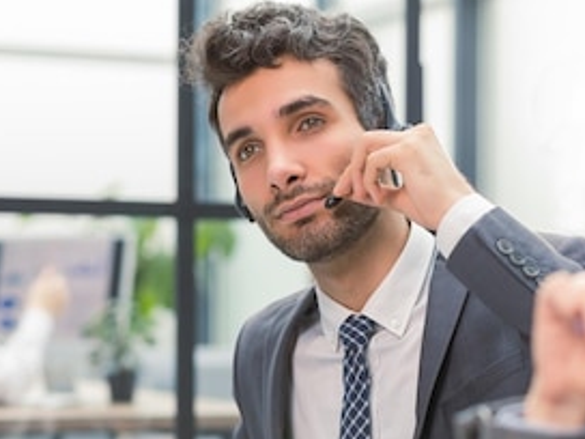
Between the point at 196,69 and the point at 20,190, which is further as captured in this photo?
the point at 20,190

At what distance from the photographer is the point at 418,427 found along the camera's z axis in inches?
67.5

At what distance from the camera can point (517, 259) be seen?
158cm

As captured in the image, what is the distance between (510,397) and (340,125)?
1.34ft

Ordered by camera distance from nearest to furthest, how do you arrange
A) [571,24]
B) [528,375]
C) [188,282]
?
[528,375] → [188,282] → [571,24]

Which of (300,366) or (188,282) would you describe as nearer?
(300,366)

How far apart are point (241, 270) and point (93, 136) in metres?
0.48

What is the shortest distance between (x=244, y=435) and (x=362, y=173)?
498mm

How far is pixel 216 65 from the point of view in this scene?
1930 mm

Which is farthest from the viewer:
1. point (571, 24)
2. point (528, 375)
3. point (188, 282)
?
point (571, 24)

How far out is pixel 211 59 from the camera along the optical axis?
1.93 meters

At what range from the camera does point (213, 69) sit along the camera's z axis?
6.35ft

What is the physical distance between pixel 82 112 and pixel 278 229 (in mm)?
1927

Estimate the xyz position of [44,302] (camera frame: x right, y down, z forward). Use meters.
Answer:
(-0.64, 0.22, 3.95)

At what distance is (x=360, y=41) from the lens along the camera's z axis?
6.42 feet

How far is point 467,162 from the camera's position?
6.20 m

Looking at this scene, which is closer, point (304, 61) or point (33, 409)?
point (304, 61)

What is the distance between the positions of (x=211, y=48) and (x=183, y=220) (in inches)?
59.3

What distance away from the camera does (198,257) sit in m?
3.52

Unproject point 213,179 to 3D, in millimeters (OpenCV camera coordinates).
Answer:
(-183, -93, 3571)

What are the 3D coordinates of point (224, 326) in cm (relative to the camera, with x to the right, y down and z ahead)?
(-17, 27, 378)

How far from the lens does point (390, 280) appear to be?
1862mm

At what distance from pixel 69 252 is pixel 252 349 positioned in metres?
2.07
